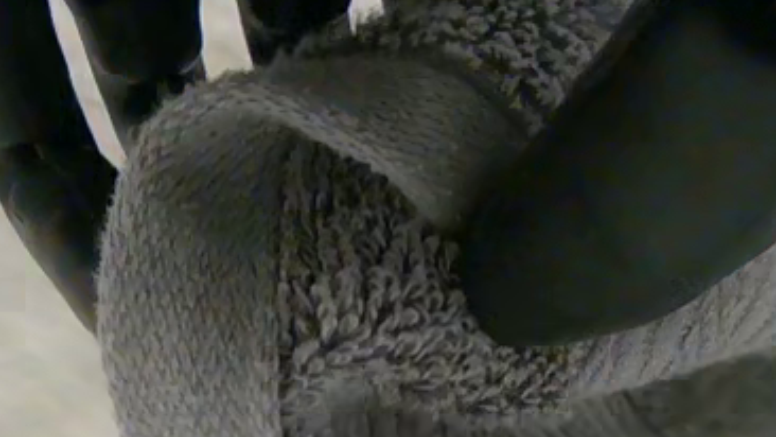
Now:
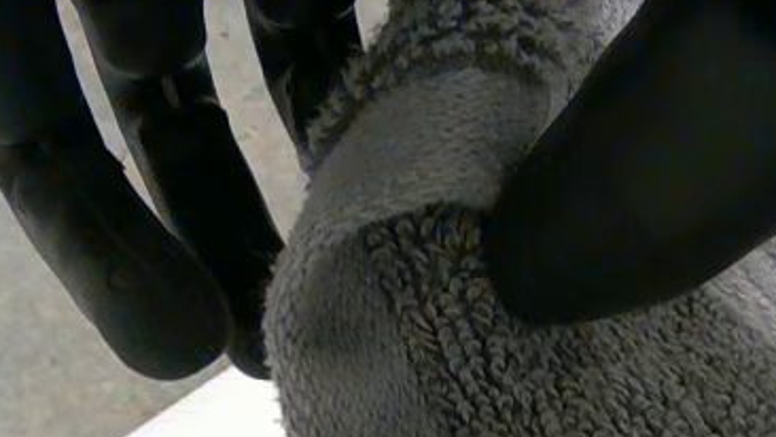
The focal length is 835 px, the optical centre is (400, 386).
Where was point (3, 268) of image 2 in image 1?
out of view
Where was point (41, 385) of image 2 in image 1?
out of view
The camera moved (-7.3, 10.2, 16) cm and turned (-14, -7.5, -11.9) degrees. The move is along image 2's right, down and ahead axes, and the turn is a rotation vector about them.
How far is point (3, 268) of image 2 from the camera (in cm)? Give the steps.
Match in image 1: out of view, so can't triangulate
Depth: about 52.0 cm
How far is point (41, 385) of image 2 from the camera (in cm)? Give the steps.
Match in image 1: out of view, so can't triangulate
Depth: about 54.3 cm
